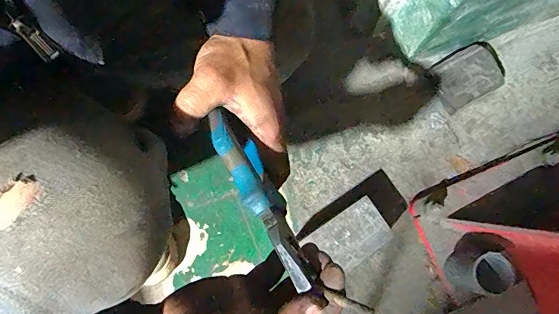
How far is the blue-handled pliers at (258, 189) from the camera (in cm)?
30.3
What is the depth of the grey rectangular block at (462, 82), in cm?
72.1
